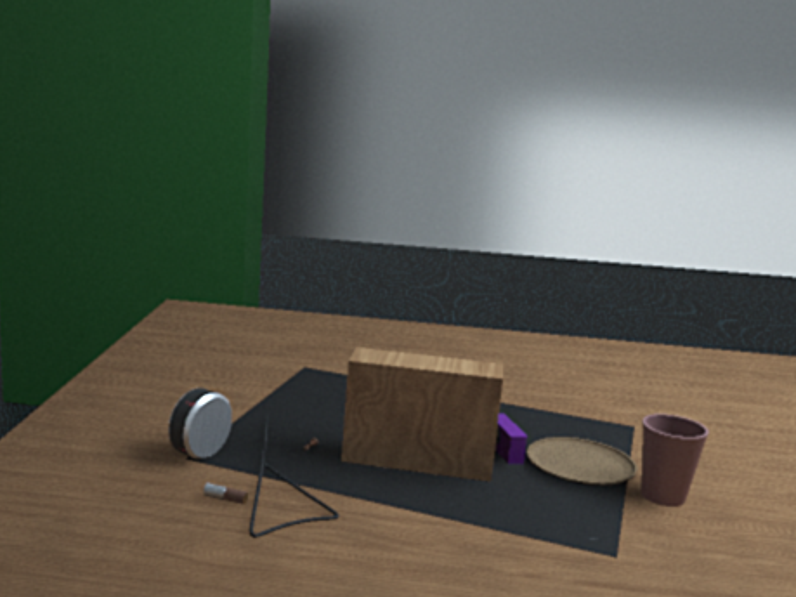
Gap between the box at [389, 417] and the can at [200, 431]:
144 millimetres
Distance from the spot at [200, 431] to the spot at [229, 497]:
116 millimetres
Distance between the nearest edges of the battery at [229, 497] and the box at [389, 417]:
162 millimetres
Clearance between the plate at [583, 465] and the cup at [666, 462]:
14 millimetres
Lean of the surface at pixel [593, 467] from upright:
90°
